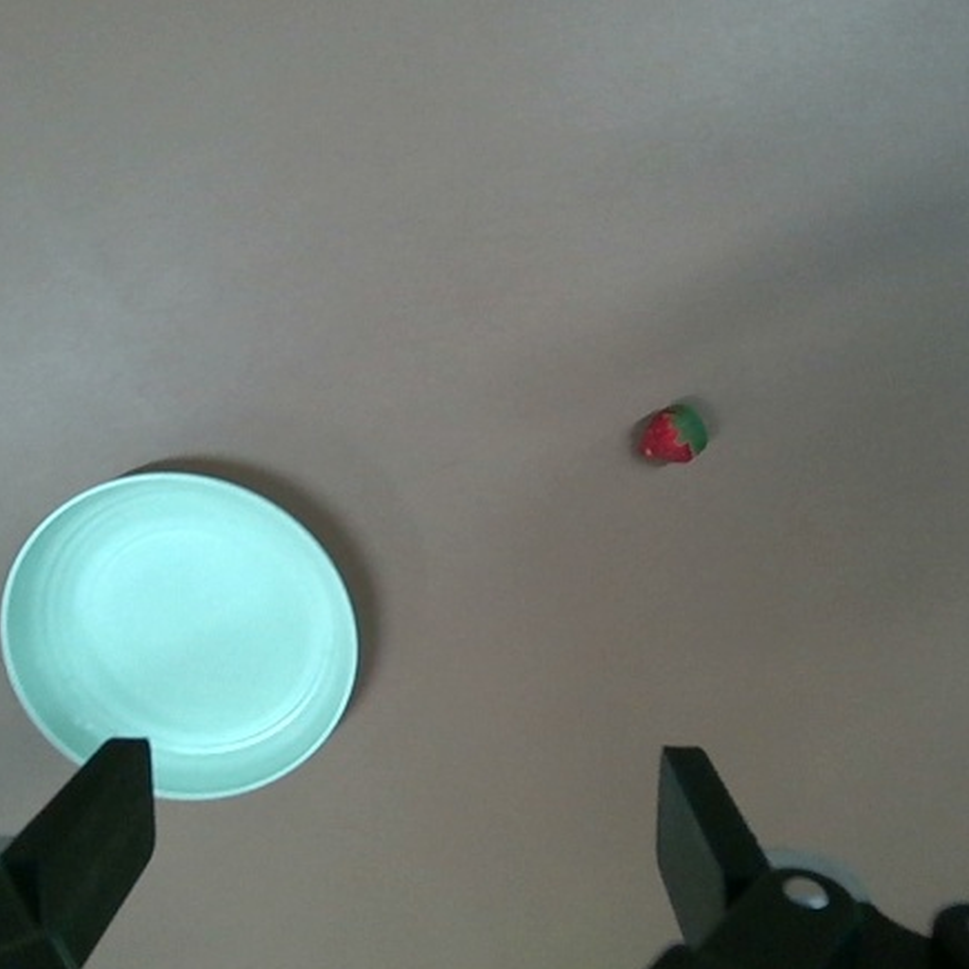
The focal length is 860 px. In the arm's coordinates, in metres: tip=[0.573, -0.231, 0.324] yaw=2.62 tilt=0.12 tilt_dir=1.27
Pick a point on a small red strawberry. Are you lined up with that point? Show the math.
Small red strawberry: pixel (672, 438)
Going straight down, the gripper lands at: (425, 460)
Offset right in the picture ≈ 0.130 m
Offset up in the picture ≈ 0.014 m
Picture right, in the arm's axes = (cos(yaw), sin(yaw)) = (cos(2.62), sin(2.62)) = (-0.867, 0.498)
Picture up, in the arm's axes = (-sin(yaw), cos(yaw)) = (-0.498, -0.867)
Move = offset right · picture right + offset up · picture up = 0.130 · (-0.867, 0.498) + 0.014 · (-0.498, -0.867) = (-0.120, 0.053) m
New position = tip + move = (0.573, -0.231) + (-0.120, 0.053) = (0.453, -0.178) m
Distance to move = √((-0.120)² + 0.053²) = 0.131 m
Lined up (within 0.02 m)? 0.131 ≥ 0.02, so no
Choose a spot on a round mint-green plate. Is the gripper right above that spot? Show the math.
Round mint-green plate: pixel (178, 616)
Going straight down, the gripper lands at: (425, 460)
Offset right in the picture ≈ -0.145 m
Offset up in the picture ≈ -0.088 m
Picture right, in the arm's axes = (cos(yaw), sin(yaw)) = (cos(2.62), sin(2.62)) = (-0.867, 0.498)
Picture up, in the arm's axes = (-sin(yaw), cos(yaw)) = (-0.498, -0.867)
Move = offset right · picture right + offset up · picture up = -0.145 · (-0.867, 0.498) + (-0.088) · (-0.498, -0.867) = (0.170, 0.004) m
New position = tip + move = (0.573, -0.231) + (0.170, 0.004) = (0.743, -0.227) m
Distance to move = √(0.170² + 0.004²) = 0.170 m
Lined up (within 0.02 m)? 0.170 ≥ 0.02, so no
